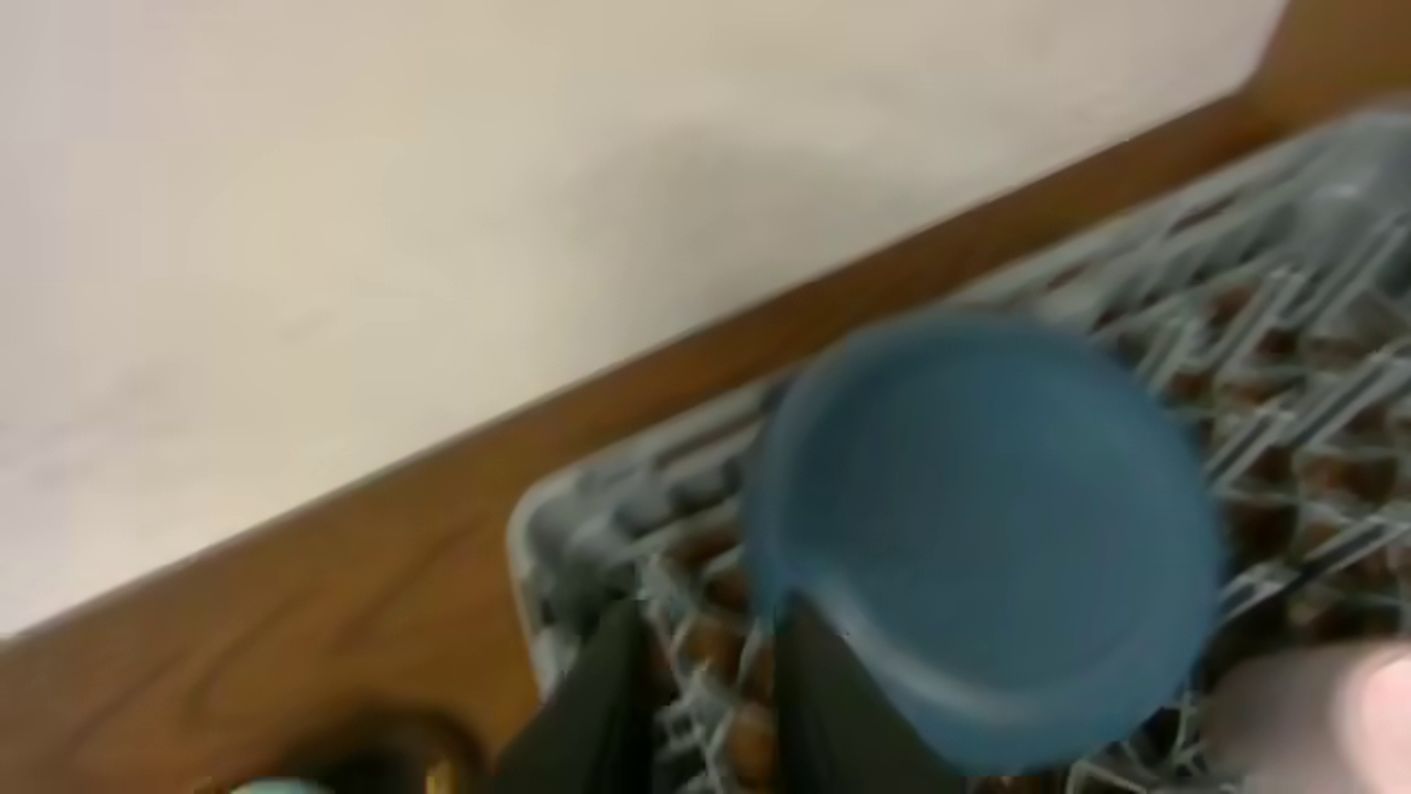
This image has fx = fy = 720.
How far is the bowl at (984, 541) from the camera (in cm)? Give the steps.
True size ≈ 18.5 cm
Opposite edges: (798, 377), (1182, 684)
Size in pixels = sqrt((1182 - 798)^2 + (684 - 377)^2) = 492 px
Depth = focal length * true size / size in pixels = 720 * 18.5 / 492 = 27.1 cm
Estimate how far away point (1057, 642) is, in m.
0.259
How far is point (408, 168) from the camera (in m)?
0.332
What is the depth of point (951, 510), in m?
0.274
